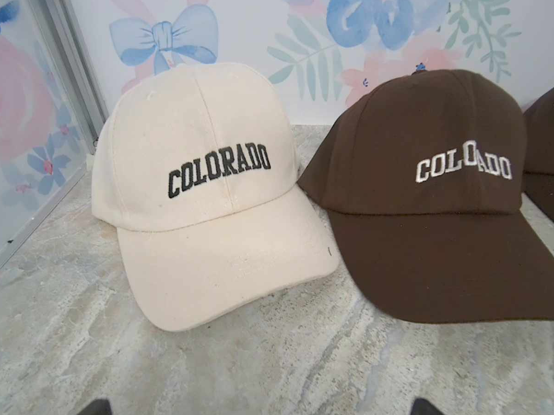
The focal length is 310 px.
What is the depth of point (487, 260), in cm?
19.5
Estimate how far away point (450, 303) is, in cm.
18.1
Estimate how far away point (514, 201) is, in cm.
23.3
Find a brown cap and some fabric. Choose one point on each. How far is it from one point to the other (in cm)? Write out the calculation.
Brown cap: pixel (413, 173), depth: about 23.2 cm
Fabric: pixel (223, 236), depth: about 22.5 cm
Gap in the image plane: about 14.9 cm
Depth gap = 23.2 - 22.5 = 0.7 cm
Distance = sqrt(gap in the image plane^2 + depth gap^2) = sqrt(14.9^2 + 0.7^2) = 14.9 cm
